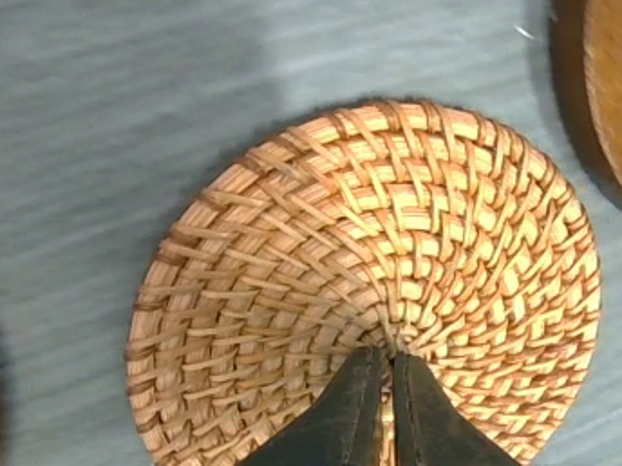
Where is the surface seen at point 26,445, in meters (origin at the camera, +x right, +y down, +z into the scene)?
(-0.055, 0.041, 0.141)

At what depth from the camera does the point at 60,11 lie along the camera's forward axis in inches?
4.74

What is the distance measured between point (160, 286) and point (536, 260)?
7.8cm

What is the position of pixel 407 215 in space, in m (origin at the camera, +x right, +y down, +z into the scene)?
(0.019, -0.003, 0.139)

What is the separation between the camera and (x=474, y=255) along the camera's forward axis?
145mm

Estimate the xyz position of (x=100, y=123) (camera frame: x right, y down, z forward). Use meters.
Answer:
(-0.035, -0.018, 0.127)

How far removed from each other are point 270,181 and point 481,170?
0.04 metres

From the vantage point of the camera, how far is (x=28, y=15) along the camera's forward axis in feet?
0.39

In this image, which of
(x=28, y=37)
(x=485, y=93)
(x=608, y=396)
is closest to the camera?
(x=28, y=37)

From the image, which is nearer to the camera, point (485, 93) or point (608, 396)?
point (485, 93)

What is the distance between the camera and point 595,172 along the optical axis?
0.492 ft

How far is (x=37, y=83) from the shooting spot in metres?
0.12

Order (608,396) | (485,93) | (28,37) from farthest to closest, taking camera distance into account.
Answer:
1. (608,396)
2. (485,93)
3. (28,37)

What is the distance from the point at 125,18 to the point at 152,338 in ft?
0.18

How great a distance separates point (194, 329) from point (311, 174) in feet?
0.12

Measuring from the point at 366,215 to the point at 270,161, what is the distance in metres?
0.02

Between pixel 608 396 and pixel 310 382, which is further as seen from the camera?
pixel 608 396

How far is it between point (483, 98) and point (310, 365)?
6.5cm

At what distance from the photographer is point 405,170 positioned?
0.14 metres

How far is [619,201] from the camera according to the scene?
15.3 centimetres

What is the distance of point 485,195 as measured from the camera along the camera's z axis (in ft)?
0.47

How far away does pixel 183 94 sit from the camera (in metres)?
0.13

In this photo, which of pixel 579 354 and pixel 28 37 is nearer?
pixel 28 37
